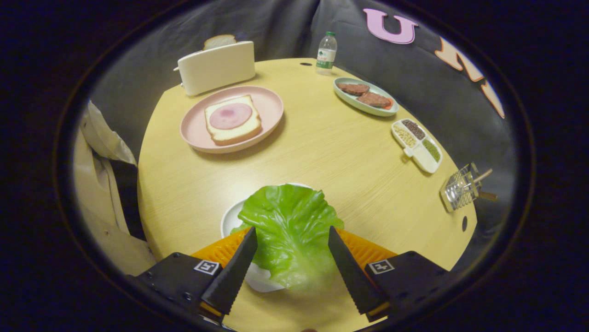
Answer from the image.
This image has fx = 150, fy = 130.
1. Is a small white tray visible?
Yes
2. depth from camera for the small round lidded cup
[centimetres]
Can't see any small round lidded cup
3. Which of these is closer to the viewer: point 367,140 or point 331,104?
point 367,140
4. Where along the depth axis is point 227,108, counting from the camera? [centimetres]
24.4
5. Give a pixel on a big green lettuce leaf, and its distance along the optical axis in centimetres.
290,230, 14.1 cm
